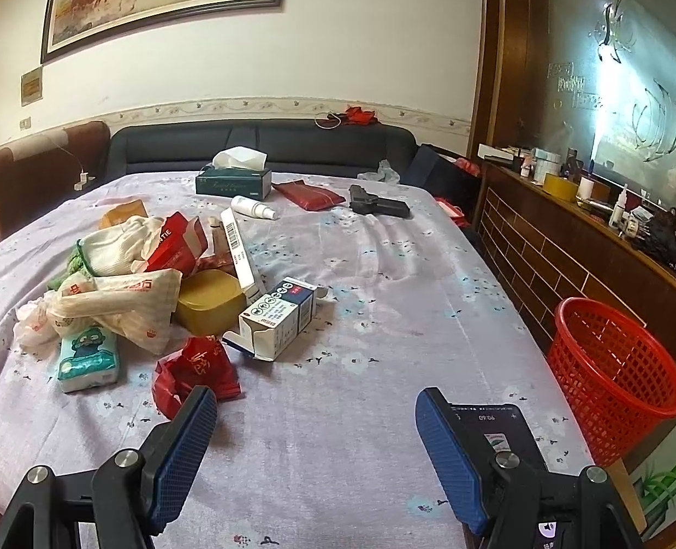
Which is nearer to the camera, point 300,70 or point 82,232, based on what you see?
point 82,232

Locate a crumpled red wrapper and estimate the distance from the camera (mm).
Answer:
(195,370), 200 mm

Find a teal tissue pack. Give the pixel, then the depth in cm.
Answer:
(88, 355), 20.6 cm

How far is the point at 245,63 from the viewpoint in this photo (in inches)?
63.23

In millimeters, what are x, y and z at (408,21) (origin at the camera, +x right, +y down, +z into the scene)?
(424, -1446, 1480)

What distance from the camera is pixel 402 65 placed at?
160.9 cm

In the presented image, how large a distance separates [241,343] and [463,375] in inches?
7.47

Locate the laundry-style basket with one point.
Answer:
(617, 370)

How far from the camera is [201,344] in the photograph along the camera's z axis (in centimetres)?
21.7

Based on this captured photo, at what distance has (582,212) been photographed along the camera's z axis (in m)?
0.648

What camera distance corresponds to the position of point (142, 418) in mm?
192

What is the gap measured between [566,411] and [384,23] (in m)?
1.993

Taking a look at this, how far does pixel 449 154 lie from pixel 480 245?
60.0cm

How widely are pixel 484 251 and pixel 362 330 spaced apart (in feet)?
3.596

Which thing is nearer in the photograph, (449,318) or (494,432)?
(494,432)

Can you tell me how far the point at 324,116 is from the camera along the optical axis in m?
1.737

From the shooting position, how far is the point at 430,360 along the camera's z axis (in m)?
0.286

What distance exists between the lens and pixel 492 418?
219mm

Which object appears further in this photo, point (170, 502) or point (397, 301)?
point (397, 301)

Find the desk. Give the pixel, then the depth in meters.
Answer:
[376,307], 0.352 meters

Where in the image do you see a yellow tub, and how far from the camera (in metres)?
[209,307], 0.272 metres

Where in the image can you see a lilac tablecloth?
[349,416]

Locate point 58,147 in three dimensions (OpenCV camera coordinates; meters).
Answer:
(-1.508, -0.748, 1.265)
